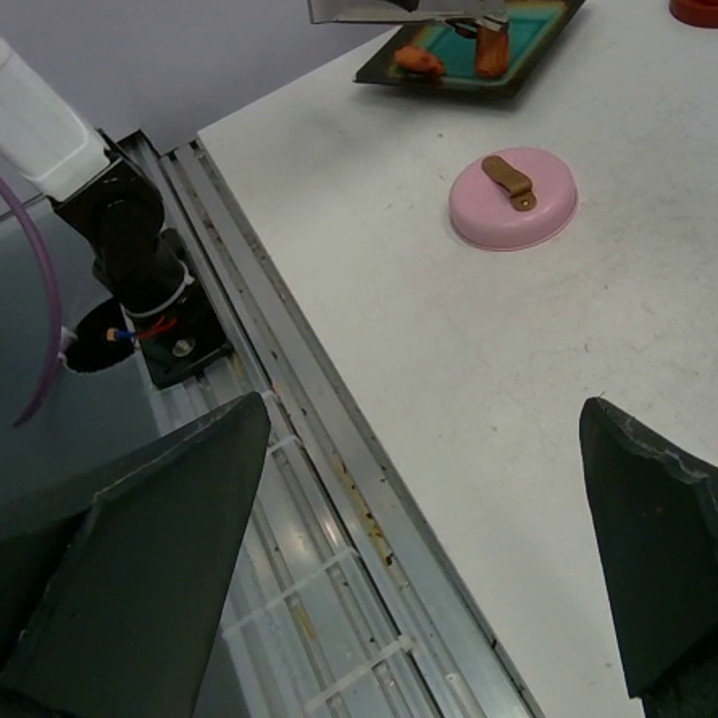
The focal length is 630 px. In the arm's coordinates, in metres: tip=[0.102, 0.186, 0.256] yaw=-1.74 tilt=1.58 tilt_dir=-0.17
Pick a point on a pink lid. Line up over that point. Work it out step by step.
Pink lid: pixel (486, 218)
Going straight down, the gripper lands at: (544, 659)
Offset right in the image ~ -0.014 m
Offset up in the image ~ 0.321 m
Image right, in the arm's axes = (cos(yaw), sin(yaw)) = (cos(-1.74), sin(-1.74)) = (-0.168, -0.986)
Image up, in the arm's axes = (-sin(yaw), cos(yaw)) = (0.986, -0.168)
Move = offset right * image right + offset up * image up = -0.014 * (-0.168, -0.986) + 0.321 * (0.986, -0.168) = (0.319, -0.040) m
Goal = tip + move = (0.102, 0.186) + (0.319, -0.040) = (0.421, 0.146) m
Length of the move = sqrt(0.319**2 + (-0.040)**2) = 0.321 m
Lined up already (within 0.02 m)? 0.321 >= 0.02, so no
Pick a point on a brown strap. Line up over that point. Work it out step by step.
Brown strap: pixel (497, 168)
Going straight down, the gripper lands at: (544, 659)
Offset right in the image ~ -0.001 m
Offset up in the image ~ 0.375 m
Image right, in the arm's axes = (cos(yaw), sin(yaw)) = (cos(-1.74), sin(-1.74)) = (-0.168, -0.986)
Image up, in the arm's axes = (-sin(yaw), cos(yaw)) = (0.986, -0.168)
Move = offset right * image right + offset up * image up = -0.001 * (-0.168, -0.986) + 0.375 * (0.986, -0.168) = (0.370, -0.062) m
Goal = tip + move = (0.102, 0.186) + (0.370, -0.062) = (0.472, 0.124) m
Length of the move = sqrt(0.370**2 + (-0.062)**2) = 0.375 m
Lined up already (within 0.02 m)? 0.375 >= 0.02, so no
